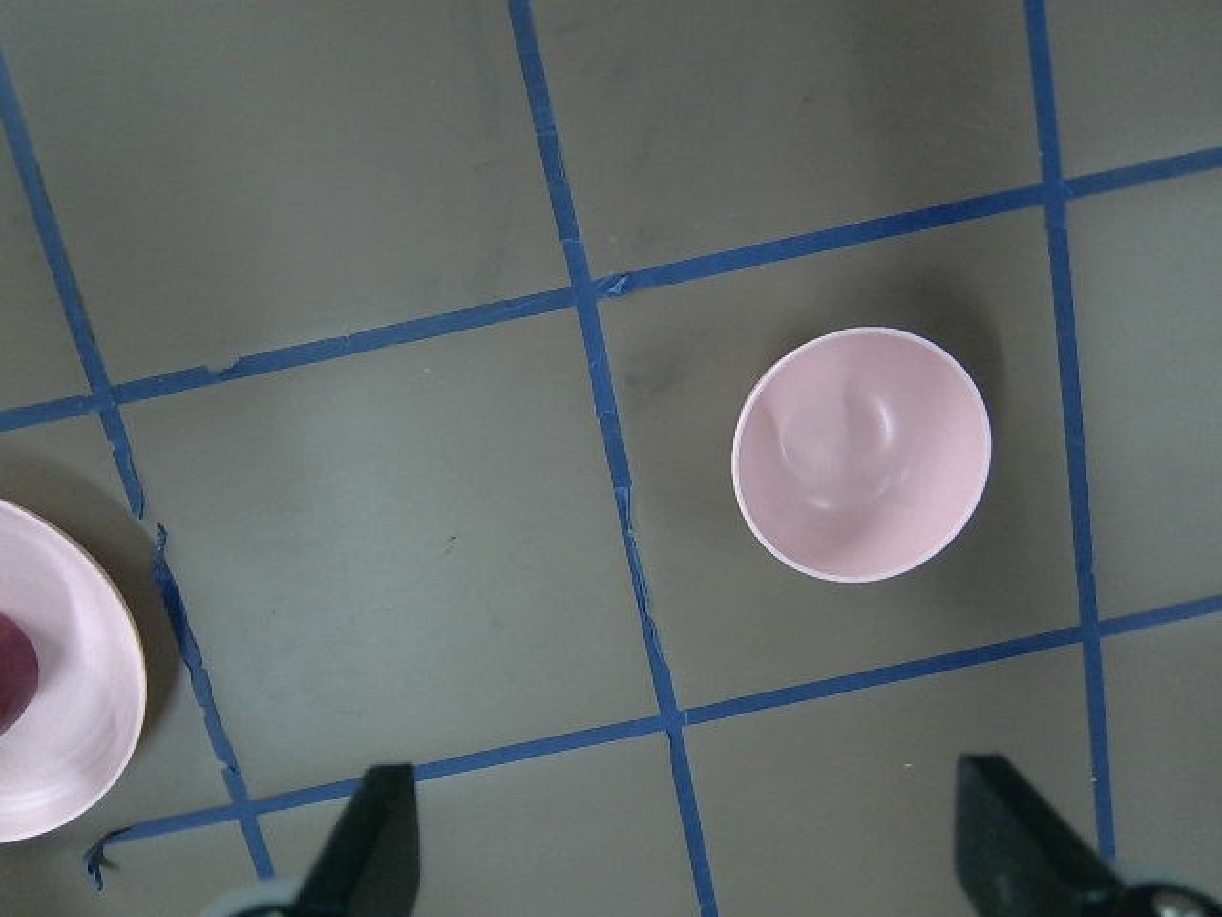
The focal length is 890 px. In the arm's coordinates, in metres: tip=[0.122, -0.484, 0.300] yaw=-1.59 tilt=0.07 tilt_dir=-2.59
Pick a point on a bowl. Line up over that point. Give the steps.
Bowl: pixel (863, 440)
Going straight down, the gripper lands at: (619, 478)
Gap right in the picture ≈ 0.126 m
Gap up in the picture ≈ 0.016 m
Picture right, in the arm's axes = (cos(yaw), sin(yaw)) = (cos(-1.59), sin(-1.59)) = (-0.019, -1.000)
Picture up, in the arm's axes = (-sin(yaw), cos(yaw)) = (1.000, -0.019)
Move = gap right × picture right + gap up × picture up = 0.126 × (-0.019, -1.000) + 0.016 × (1.000, -0.019) = (0.014, -0.126) m
Goal = tip + move = (0.122, -0.484) + (0.014, -0.126) = (0.136, -0.610) m
Length of the move = √(0.014² + (-0.126)²) = 0.127 m
Lined up already (within 0.02 m)? 0.127 ≥ 0.02, so no
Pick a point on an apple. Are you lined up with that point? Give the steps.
Apple: pixel (20, 660)
Going straight down, the gripper lands at: (619, 478)
Gap right in the picture ≈ -0.306 m
Gap up in the picture ≈ -0.080 m
Picture right, in the arm's axes = (cos(yaw), sin(yaw)) = (cos(-1.59), sin(-1.59)) = (-0.019, -1.000)
Picture up, in the arm's axes = (-sin(yaw), cos(yaw)) = (1.000, -0.019)
Move = gap right × picture right + gap up × picture up = -0.306 × (-0.019, -1.000) + (-0.080) × (1.000, -0.019) = (-0.074, 0.308) m
Goal = tip + move = (0.122, -0.484) + (-0.074, 0.308) = (0.048, -0.176) m
Length of the move = √((-0.074)² + 0.308²) = 0.317 m
Lined up (within 0.02 m)? 0.317 ≥ 0.02, so no
